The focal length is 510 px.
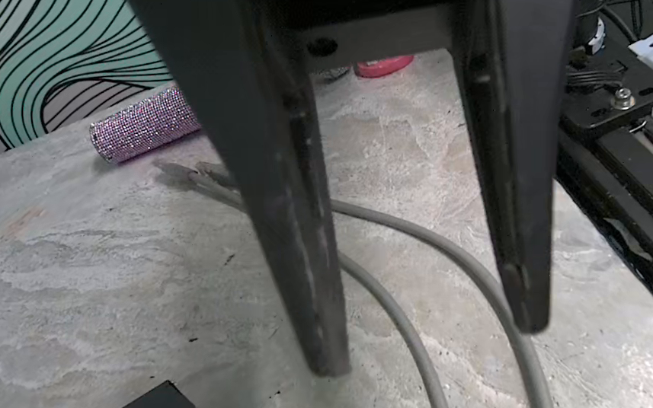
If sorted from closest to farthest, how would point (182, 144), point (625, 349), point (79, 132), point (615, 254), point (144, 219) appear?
1. point (625, 349)
2. point (615, 254)
3. point (144, 219)
4. point (182, 144)
5. point (79, 132)

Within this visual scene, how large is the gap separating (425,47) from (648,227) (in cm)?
19.9

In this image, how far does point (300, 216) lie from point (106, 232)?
399 mm

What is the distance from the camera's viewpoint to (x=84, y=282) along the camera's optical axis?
413mm

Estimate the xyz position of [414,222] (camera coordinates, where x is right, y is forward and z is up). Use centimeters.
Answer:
(5.8, 32.5, -1.2)

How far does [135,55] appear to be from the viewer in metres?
0.67

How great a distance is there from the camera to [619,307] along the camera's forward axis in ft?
0.76

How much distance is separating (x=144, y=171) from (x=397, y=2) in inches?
16.18

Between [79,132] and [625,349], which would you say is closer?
[625,349]

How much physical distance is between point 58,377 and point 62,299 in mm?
69

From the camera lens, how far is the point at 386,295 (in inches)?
11.34

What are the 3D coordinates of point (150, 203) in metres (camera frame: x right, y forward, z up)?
(-0.137, 0.454, -0.002)

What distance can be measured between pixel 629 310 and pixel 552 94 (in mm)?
200

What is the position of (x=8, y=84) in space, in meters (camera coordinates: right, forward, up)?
(-0.345, 0.668, 0.120)

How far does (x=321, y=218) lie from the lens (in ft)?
0.37

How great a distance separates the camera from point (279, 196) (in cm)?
8.5

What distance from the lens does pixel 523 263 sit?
3.21 inches

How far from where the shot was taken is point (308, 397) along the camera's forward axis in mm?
269

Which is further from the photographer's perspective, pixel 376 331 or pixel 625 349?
pixel 376 331

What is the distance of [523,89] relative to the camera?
7.8cm

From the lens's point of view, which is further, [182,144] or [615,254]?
[182,144]

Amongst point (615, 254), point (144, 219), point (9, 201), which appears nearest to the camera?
point (615, 254)

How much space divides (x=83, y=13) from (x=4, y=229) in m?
0.25
